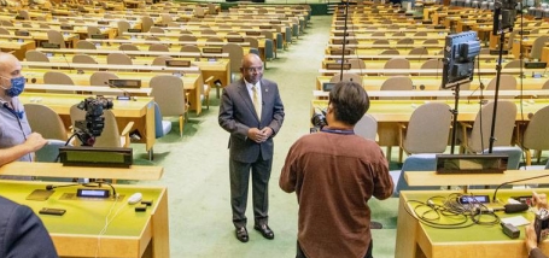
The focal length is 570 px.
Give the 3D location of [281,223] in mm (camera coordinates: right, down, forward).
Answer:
(62, 813, 4909)

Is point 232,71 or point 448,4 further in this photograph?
point 448,4

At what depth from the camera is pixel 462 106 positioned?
247 inches

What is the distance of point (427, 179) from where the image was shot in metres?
3.20

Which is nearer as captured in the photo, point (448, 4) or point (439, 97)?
point (439, 97)

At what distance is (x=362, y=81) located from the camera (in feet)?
23.8

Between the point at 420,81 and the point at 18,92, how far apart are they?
539cm

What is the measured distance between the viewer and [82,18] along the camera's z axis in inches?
637

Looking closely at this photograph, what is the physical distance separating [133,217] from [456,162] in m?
1.82

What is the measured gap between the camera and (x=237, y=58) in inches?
402

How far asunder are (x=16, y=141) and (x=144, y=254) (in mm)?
1193

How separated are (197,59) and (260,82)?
5.11 meters

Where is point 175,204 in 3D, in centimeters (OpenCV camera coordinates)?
(-92, 70, 529)

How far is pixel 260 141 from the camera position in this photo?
168 inches

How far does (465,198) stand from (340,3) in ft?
72.4

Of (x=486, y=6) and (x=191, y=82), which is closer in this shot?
(x=191, y=82)

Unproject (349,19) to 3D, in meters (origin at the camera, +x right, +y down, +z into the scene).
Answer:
(2.26, -3.31, 17.23)

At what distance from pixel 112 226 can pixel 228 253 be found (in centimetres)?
159

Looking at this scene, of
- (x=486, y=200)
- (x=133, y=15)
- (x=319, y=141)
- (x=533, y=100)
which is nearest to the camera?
(x=319, y=141)

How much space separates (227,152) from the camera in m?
6.81

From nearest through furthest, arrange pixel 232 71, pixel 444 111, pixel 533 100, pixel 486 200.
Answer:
pixel 486 200 → pixel 444 111 → pixel 533 100 → pixel 232 71

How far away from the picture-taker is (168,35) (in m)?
12.4

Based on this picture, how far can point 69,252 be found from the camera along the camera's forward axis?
9.13 feet
